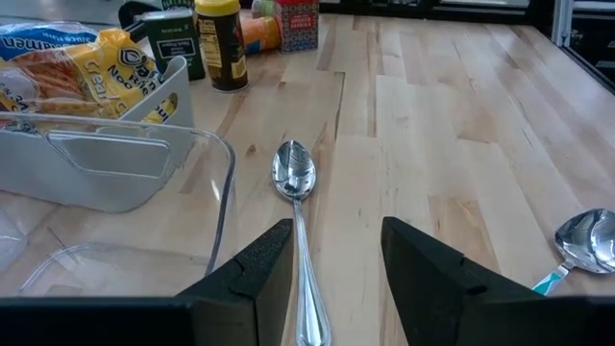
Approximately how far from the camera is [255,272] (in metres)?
0.067

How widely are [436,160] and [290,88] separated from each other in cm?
20.8

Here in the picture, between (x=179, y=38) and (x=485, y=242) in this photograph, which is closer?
(x=485, y=242)

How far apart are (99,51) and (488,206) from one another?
1.091ft

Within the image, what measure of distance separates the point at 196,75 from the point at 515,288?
443 millimetres

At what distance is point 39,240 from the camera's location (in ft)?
0.774

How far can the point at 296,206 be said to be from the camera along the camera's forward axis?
0.260 m

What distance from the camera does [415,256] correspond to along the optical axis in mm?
78

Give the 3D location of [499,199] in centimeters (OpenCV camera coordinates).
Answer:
(16.6, 2.1, 27.2)

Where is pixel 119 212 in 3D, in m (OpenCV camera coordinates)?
(-0.158, 0.030, 0.256)

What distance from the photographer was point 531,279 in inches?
8.53

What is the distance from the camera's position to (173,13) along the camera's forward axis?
0.377m

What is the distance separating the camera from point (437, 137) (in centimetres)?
33.8

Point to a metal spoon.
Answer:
[296, 211]

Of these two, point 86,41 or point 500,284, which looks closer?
point 500,284

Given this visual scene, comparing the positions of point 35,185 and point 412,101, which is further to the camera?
point 412,101

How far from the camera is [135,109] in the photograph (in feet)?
0.756

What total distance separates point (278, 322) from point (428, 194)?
0.743 feet
